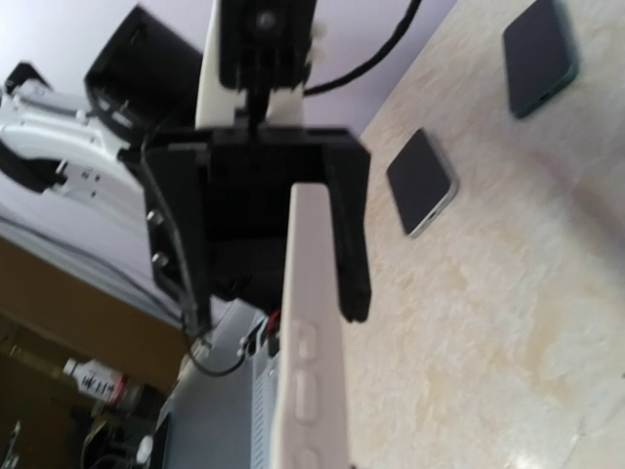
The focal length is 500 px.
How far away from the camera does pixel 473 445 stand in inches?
11.05

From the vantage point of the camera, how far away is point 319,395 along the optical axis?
7.9 cm

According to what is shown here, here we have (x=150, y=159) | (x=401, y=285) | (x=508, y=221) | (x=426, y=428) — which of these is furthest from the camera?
(x=401, y=285)

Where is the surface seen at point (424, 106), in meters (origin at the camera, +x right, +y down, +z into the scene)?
(0.147, -0.161, 0.607)

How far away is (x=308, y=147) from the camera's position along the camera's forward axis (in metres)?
0.215

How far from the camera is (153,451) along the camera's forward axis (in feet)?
2.825

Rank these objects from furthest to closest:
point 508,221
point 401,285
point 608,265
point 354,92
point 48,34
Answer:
point 354,92, point 48,34, point 401,285, point 508,221, point 608,265

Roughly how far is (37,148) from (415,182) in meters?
0.370

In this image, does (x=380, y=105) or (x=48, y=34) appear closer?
(x=48, y=34)

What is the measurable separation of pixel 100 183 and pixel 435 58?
0.467 m

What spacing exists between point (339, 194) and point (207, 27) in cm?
61.5

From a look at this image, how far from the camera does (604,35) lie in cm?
34.8

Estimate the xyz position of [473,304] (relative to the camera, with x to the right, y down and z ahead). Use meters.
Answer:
(0.120, 0.050, 0.349)

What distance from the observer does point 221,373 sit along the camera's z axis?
2.482 feet

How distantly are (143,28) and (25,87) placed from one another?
0.244 m

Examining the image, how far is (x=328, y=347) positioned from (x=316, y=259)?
0.095ft

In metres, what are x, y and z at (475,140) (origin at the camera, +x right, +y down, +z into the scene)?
(0.160, -0.090, 0.458)

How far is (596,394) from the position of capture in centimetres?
22.5

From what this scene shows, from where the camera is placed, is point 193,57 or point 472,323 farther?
point 472,323

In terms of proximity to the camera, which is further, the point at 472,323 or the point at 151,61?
the point at 472,323

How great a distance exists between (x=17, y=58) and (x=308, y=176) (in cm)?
66.8

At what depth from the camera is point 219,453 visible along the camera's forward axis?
0.626 metres

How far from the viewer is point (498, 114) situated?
44.2 centimetres
